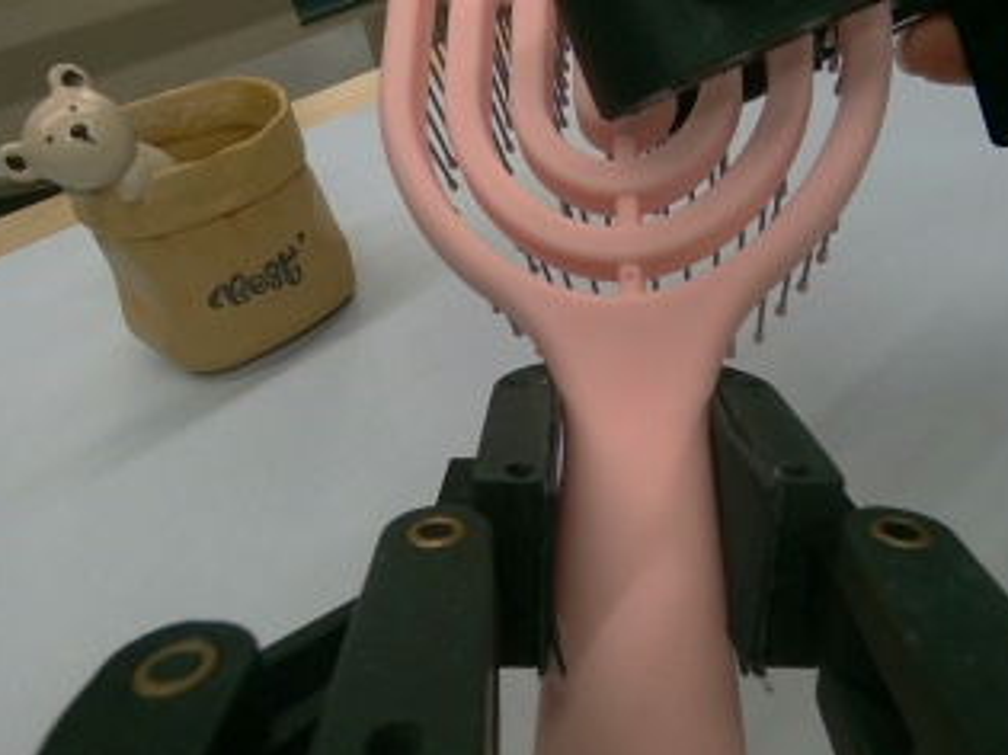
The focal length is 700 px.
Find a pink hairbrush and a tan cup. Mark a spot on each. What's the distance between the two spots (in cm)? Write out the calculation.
Pink hairbrush: pixel (657, 231), depth ≈ 8.3 cm
Tan cup: pixel (225, 247), depth ≈ 22.5 cm
Gap across the image ≈ 12.2 cm
Depth gap = 22.5 − 8.3 = 14.2 cm
Total distance = √(gap across the image² + depth gap²) = √(12.2² + 14.2²) = 18.7 cm
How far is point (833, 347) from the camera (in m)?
0.234
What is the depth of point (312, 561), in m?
0.198
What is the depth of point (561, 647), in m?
0.082
